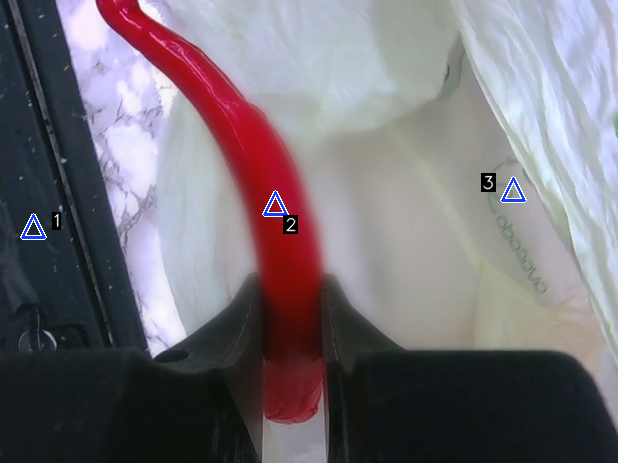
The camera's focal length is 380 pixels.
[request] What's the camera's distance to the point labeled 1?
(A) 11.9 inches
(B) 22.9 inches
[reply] (A)
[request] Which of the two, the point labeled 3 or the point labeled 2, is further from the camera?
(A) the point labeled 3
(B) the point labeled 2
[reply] (A)
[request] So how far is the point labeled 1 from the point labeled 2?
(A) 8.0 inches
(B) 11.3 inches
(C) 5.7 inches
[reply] (B)
